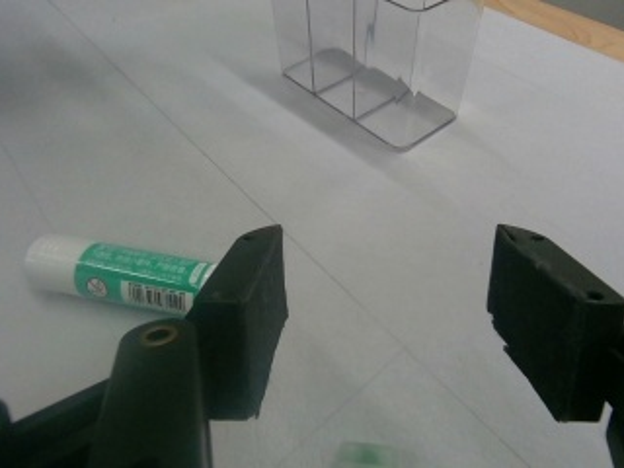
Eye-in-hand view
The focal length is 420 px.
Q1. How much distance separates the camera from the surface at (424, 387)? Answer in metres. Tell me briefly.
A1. Close to 0.167 m.

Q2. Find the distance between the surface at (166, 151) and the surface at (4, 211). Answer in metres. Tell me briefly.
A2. 0.091 m

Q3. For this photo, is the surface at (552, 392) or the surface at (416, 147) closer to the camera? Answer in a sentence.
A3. The surface at (552, 392) is in front.

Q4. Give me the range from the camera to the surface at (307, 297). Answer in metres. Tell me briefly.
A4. Around 0.197 m.

